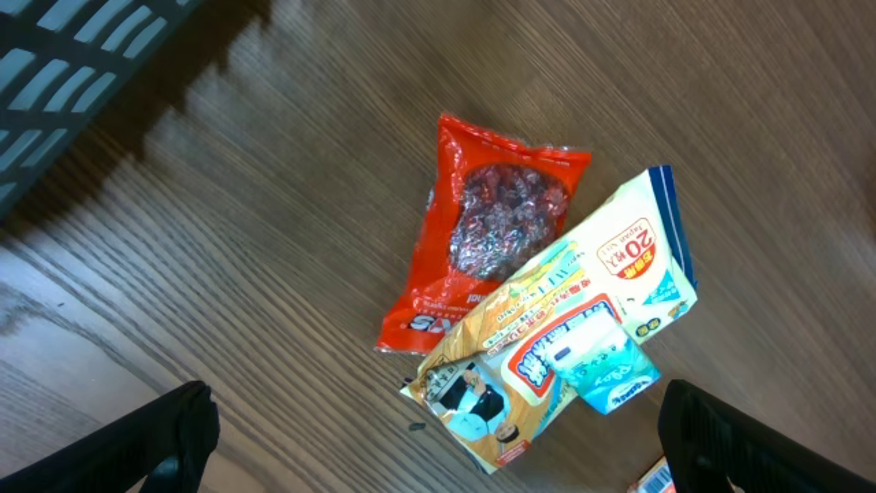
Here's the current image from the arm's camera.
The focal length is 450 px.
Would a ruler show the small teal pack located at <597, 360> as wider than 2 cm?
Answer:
yes
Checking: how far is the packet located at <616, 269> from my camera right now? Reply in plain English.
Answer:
That's 28 cm.
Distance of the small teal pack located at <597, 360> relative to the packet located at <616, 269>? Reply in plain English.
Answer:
Estimated: 6 cm.
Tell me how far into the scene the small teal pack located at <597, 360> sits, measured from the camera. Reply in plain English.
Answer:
Close to 30 cm.
